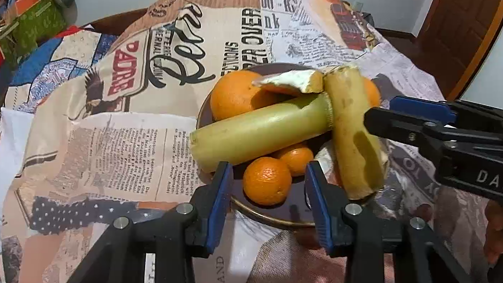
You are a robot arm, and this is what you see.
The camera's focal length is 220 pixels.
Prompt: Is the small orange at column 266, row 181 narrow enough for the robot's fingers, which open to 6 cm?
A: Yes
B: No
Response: A

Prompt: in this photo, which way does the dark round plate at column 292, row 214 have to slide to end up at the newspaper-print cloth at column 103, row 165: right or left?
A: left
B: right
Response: A

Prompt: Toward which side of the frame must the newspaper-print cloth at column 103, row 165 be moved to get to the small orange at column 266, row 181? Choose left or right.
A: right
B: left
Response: A

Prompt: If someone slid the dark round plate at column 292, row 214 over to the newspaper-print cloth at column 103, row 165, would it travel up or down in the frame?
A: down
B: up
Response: B

